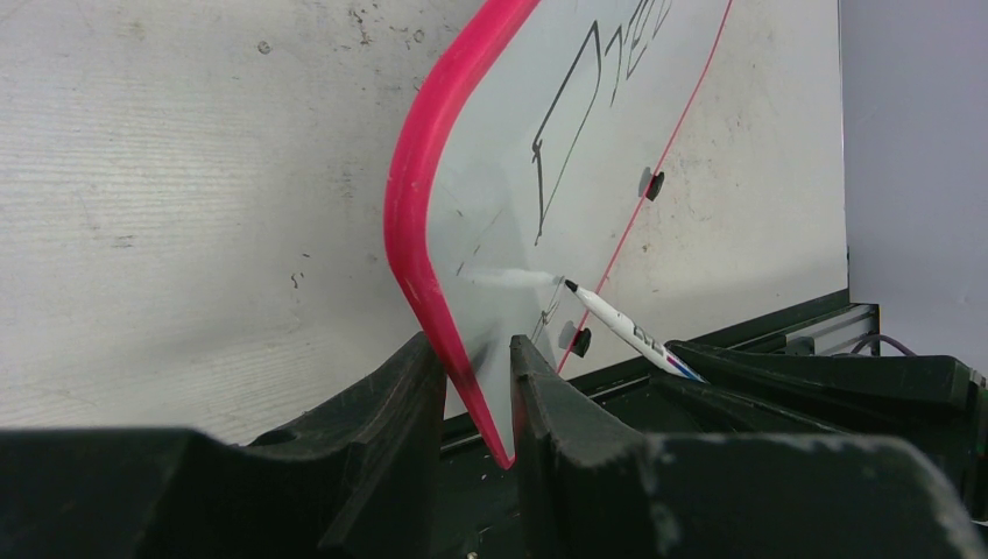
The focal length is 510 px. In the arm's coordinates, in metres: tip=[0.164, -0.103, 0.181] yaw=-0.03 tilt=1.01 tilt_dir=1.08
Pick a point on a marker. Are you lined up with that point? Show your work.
Marker: at (619, 323)
Going straight down, the gripper lands at: (473, 343)
Error right in the picture: about 0.109 m
Error up in the picture: about -0.003 m
Picture right, in the arm's axes = (cos(yaw), sin(yaw)) = (cos(-0.03), sin(-0.03)) = (1.000, -0.030)
Picture up, in the arm's axes = (-sin(yaw), cos(yaw)) = (0.030, 1.000)
Move = error right * picture right + error up * picture up = 0.109 * (1.000, -0.030) + (-0.003) * (0.030, 1.000) = (0.109, -0.006) m
Target = tip + move = (0.164, -0.103) + (0.109, -0.006) = (0.273, -0.109) m
Length of the move = sqrt(0.109^2 + (-0.006)^2) = 0.109 m
Lined up (within 0.02 m)? 0.109 >= 0.02, so no
